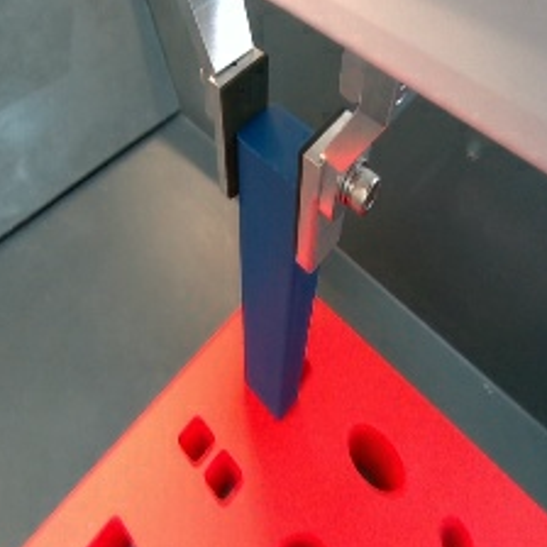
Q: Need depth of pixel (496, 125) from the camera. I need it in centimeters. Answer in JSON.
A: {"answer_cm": 7.0}
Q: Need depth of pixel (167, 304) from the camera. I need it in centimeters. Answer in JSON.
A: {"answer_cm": 33.9}
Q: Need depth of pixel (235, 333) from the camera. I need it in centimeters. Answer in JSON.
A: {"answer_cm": 26.9}
